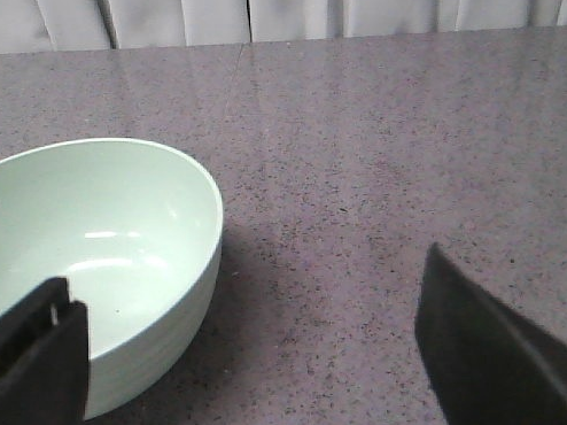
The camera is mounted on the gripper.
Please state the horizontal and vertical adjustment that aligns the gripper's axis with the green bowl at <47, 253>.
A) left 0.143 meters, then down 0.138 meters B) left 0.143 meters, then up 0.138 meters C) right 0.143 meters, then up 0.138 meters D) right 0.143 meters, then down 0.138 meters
A
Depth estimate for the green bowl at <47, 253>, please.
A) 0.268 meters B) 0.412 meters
B
